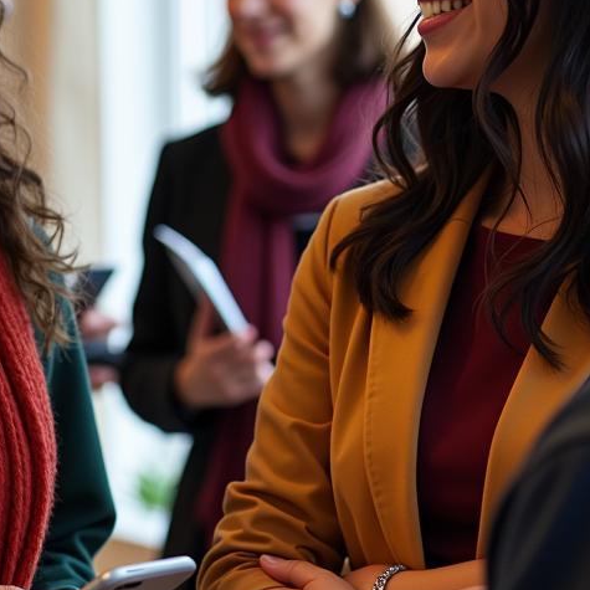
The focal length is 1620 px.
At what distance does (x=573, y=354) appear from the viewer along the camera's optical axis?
1.62 m

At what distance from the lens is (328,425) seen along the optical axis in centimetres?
177

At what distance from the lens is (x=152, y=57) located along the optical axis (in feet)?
14.9

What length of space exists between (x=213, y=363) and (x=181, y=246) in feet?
0.82

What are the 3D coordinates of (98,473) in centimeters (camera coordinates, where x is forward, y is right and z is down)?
(200, -24, 22)

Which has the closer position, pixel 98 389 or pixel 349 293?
pixel 349 293

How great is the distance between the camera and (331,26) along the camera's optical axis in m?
3.03

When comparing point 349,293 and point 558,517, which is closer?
point 558,517

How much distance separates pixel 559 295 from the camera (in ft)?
5.39

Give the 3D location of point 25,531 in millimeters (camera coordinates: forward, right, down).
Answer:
(1810, -300, 262)

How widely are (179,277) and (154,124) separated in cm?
168

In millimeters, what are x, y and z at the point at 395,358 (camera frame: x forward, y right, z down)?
(1685, 102, 64)

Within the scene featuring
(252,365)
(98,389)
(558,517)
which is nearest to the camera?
(558,517)

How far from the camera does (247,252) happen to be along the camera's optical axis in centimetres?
295

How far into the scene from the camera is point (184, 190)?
120 inches

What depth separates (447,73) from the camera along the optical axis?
169 centimetres

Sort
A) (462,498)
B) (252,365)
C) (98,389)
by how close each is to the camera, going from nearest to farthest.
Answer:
(462,498)
(252,365)
(98,389)

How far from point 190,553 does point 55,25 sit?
1.91m

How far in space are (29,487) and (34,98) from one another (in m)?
2.38

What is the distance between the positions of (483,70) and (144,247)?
4.73 feet

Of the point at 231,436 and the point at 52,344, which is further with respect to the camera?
the point at 231,436

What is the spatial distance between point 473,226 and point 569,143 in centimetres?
16

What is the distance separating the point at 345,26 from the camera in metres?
3.06
